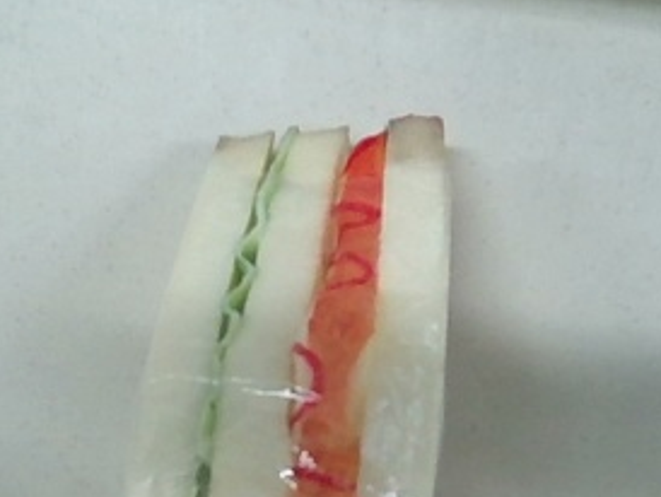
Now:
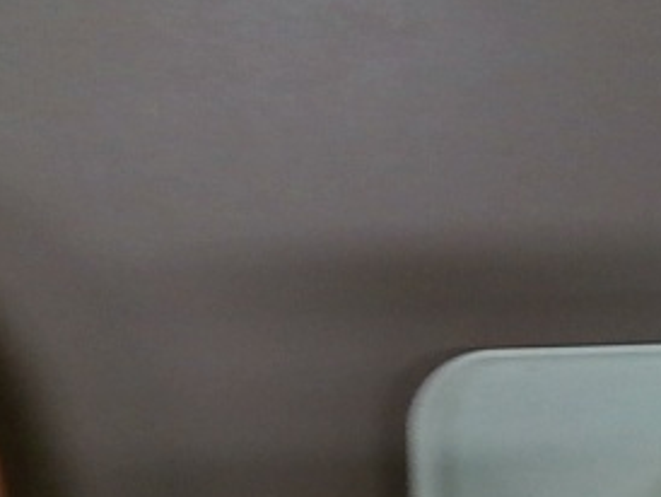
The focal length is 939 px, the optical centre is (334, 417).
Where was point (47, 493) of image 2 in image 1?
out of view
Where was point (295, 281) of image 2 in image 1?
out of view
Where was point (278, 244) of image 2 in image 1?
out of view
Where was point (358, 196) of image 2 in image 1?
out of view
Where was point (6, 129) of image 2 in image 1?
out of view
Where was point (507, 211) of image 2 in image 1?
out of view
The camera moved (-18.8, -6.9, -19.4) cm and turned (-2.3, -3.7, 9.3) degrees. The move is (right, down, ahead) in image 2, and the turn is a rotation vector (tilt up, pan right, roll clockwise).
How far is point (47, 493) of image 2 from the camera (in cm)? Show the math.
In image 1: out of view, so can't triangulate
Depth ≈ 42.5 cm
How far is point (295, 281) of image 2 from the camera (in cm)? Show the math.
In image 1: out of view, so can't triangulate
Depth ≈ 39.1 cm
